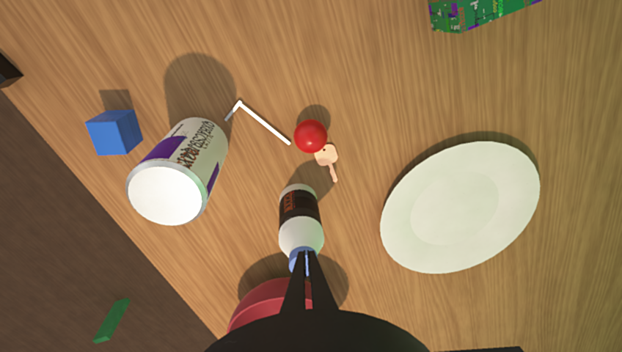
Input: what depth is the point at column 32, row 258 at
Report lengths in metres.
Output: 1.557 m
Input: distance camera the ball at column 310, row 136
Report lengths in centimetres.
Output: 31.9 cm
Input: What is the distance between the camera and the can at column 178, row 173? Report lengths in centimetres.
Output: 23.5 cm
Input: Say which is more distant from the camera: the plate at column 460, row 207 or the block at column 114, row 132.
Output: the plate
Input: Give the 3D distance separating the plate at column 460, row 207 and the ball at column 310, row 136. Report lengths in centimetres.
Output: 26.4 cm
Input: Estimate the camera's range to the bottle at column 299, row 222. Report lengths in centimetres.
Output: 31.7 cm
